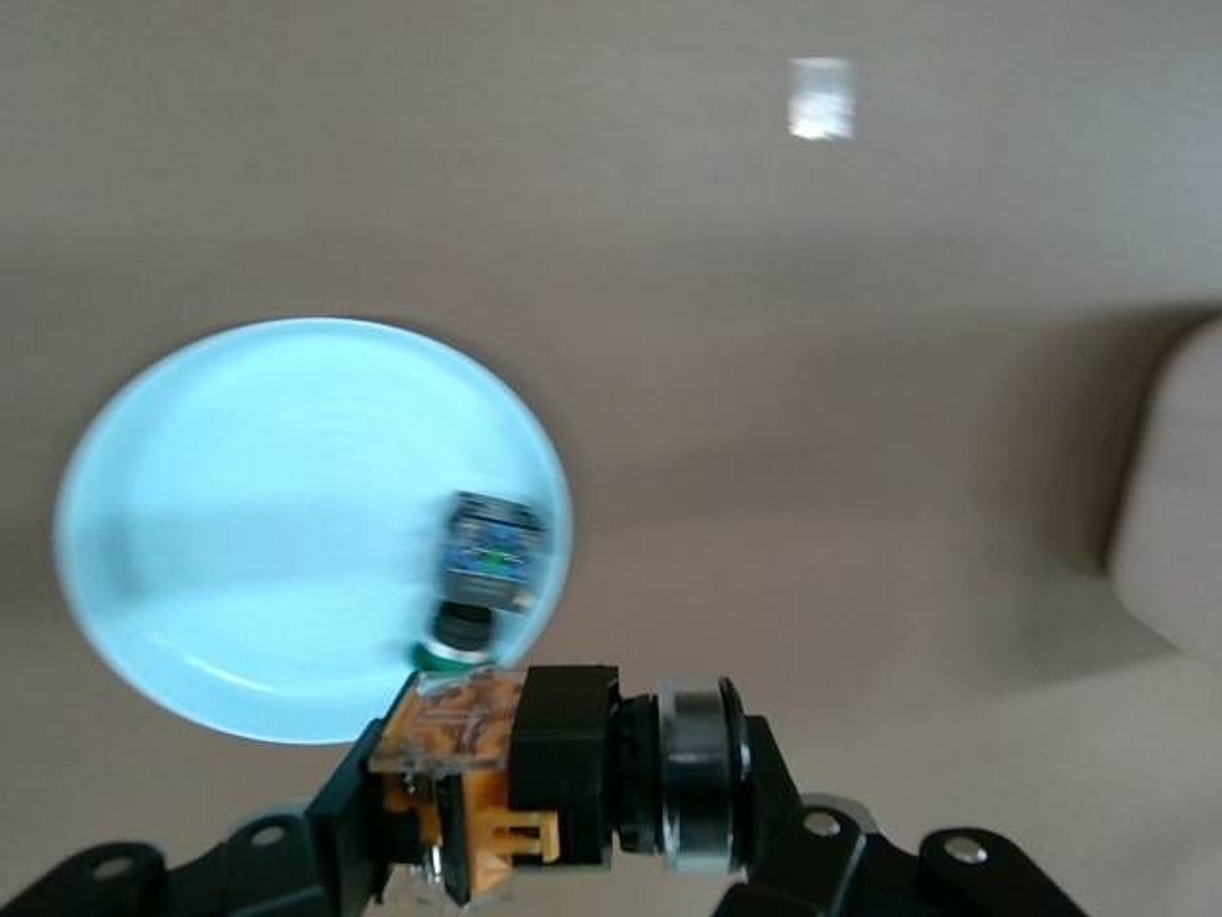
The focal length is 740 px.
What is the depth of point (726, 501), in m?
0.365
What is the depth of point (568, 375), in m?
0.318
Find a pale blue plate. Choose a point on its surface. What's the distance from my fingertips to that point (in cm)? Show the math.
Where the fingertips would meet: pixel (570, 747), depth ≈ 16.4 cm
Pale blue plate: pixel (256, 495), depth ≈ 29.3 cm
Ahead = object depth - fingertip depth = 29.3 - 16.4 = 12.9 cm
Right of the fingertips ≈ -13.3 cm
Down from the fingertips ≈ -5.1 cm
Straight-line distance = √(ahead² + right² + down²) = √(12.9² + (-13.3)² + (-5.1)²) = 19.2 cm
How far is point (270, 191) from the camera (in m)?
0.261
